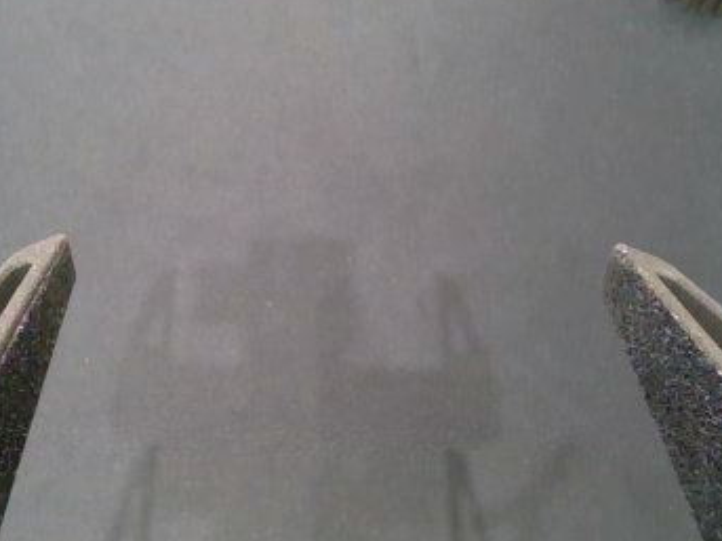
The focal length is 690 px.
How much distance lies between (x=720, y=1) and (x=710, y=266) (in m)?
0.14

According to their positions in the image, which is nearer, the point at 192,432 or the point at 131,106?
the point at 192,432

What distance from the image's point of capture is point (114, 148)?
280mm

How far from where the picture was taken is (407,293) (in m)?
0.27

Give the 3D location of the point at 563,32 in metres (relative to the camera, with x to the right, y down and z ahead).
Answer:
(0.093, -0.111, 0.331)

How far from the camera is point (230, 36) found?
31.2 cm

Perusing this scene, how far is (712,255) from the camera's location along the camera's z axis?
0.29 m

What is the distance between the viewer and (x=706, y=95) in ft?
1.06

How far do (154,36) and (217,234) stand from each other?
0.355ft

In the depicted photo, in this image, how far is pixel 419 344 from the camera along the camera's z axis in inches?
10.20

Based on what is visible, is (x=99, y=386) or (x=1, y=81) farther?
(x=1, y=81)

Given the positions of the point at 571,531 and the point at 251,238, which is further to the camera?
the point at 251,238

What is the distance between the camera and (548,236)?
0.28m

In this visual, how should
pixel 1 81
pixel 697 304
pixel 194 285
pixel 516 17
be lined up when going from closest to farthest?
pixel 697 304 < pixel 194 285 < pixel 1 81 < pixel 516 17

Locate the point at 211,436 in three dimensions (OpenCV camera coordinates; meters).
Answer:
(-0.053, 0.059, 0.235)

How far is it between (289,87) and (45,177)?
112mm

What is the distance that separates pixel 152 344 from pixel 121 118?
105 millimetres

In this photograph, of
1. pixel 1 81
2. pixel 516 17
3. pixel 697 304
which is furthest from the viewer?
pixel 516 17

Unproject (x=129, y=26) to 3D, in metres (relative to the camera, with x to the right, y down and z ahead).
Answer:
(-0.108, -0.114, 0.308)

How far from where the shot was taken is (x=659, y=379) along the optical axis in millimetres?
112

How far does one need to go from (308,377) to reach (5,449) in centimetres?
16.5

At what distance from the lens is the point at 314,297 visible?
10.31 inches

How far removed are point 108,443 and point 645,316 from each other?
18.3 cm
